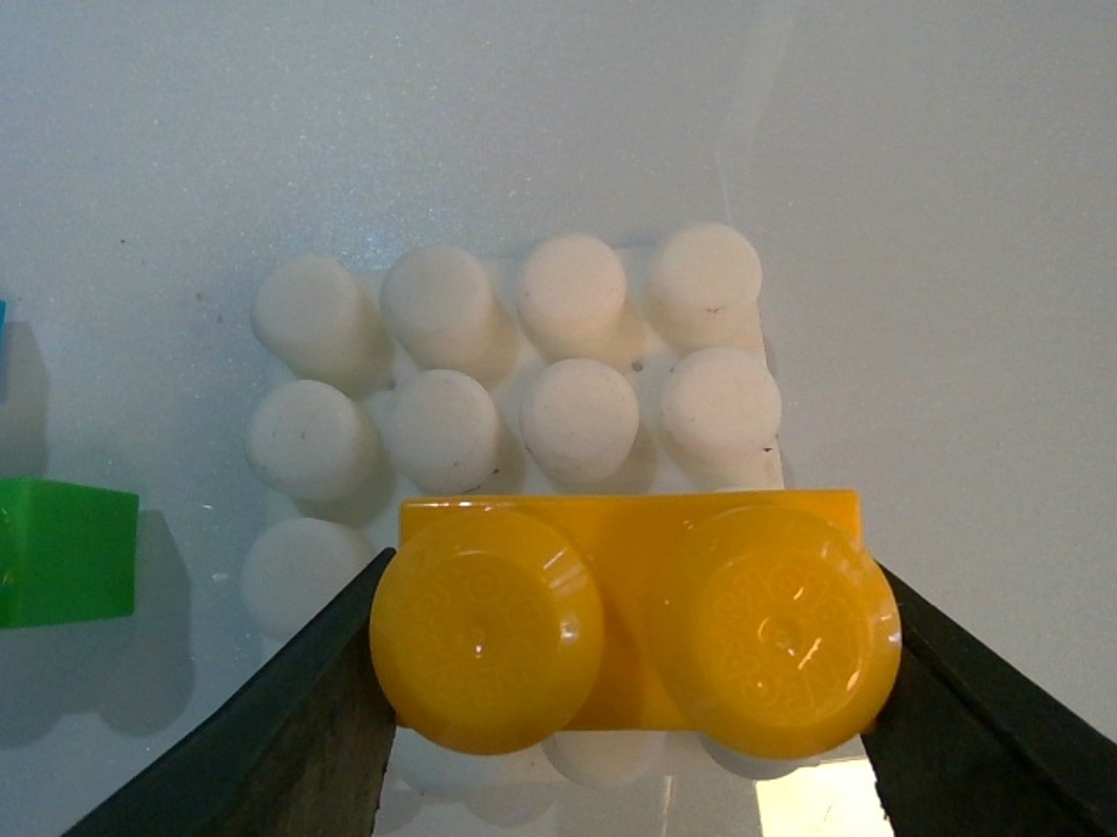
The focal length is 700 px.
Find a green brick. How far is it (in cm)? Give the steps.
Position in the image: (61, 548)
Edge pixels: (69, 483), (69, 623)
Apparent span = 623 - 483 = 140 px
True span: about 3.0 cm
Depth = focal length * true span / apparent span = 700 * 3.0 / 140 = 15.0 cm
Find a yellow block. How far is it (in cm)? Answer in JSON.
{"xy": [627, 626], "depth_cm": 8.5}
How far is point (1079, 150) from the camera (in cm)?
19.1
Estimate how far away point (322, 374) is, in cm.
16.4
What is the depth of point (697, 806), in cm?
15.7
